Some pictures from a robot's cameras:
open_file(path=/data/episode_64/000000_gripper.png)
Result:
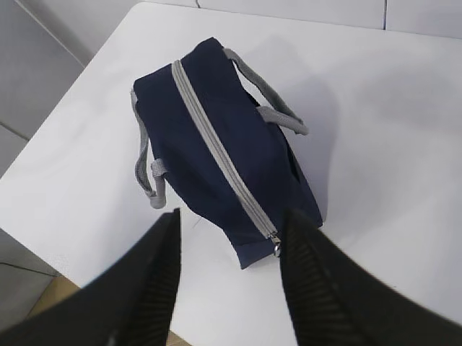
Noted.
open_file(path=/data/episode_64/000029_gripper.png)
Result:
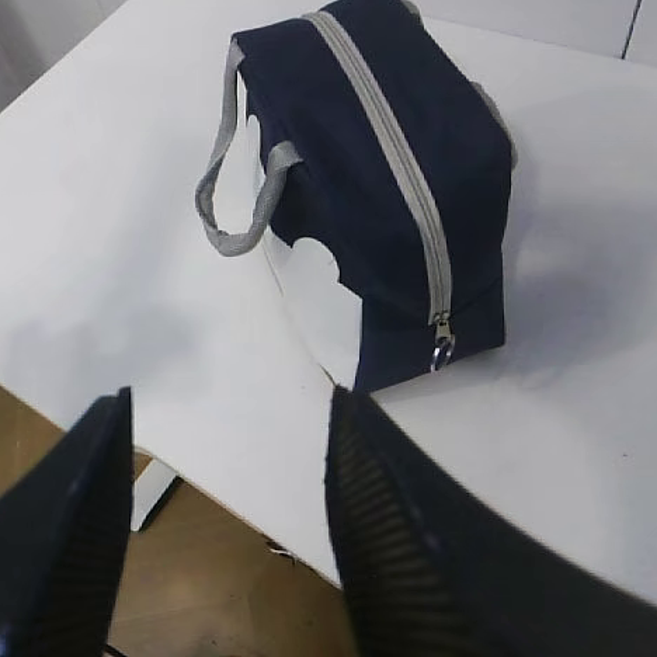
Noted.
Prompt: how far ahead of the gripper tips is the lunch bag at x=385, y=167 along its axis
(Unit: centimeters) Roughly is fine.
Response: Around 29 cm.

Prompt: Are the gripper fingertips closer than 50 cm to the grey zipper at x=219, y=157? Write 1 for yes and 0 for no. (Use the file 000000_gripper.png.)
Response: 1

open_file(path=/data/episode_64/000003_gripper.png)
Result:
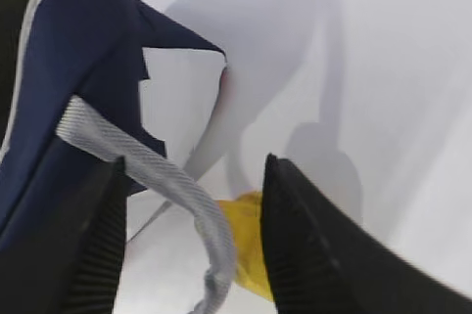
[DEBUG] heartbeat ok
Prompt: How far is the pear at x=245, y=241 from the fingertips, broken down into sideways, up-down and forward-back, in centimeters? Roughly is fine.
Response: 3 cm right; 12 cm down; 12 cm forward.

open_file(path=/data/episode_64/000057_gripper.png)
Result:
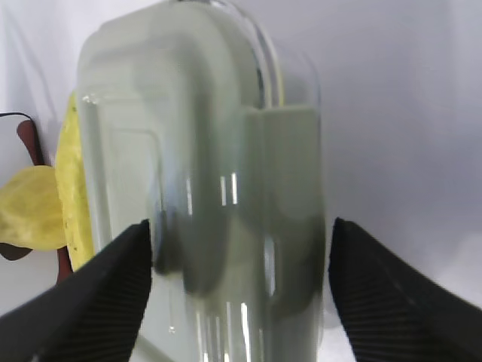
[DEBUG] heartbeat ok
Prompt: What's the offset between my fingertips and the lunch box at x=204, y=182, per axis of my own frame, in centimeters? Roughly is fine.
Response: 1 cm left; 3 cm up; 1 cm back.

